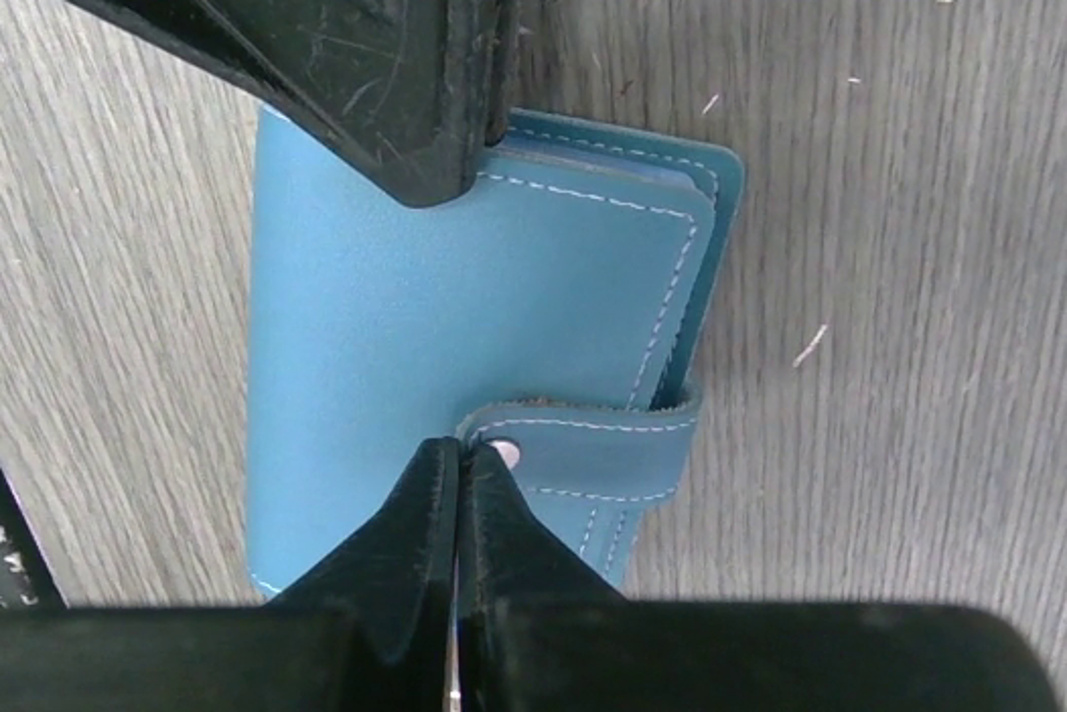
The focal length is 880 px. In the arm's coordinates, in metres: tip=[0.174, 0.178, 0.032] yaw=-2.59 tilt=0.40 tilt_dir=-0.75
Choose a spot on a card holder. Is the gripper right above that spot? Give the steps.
Card holder: at (485, 317)
Going straight down, the gripper lands at: (471, 383)
Error right in the picture ≈ 0.004 m
Error up in the picture ≈ 0.024 m
Picture right, in the arm's axes = (cos(yaw), sin(yaw)) = (cos(-2.59), sin(-2.59)) = (-0.852, -0.524)
Picture up, in the arm's axes = (-sin(yaw), cos(yaw)) = (0.524, -0.852)
Move = error right · picture right + error up · picture up = 0.004 · (-0.852, -0.524) + 0.024 · (0.524, -0.852) = (0.009, -0.023) m
Goal = tip + move = (0.174, 0.178) + (0.009, -0.023) = (0.183, 0.155) m
Length of the move = √(0.009² + (-0.023)²) = 0.025 m
Lined up (within 0.02 m)? 0.025 ≥ 0.02, so no
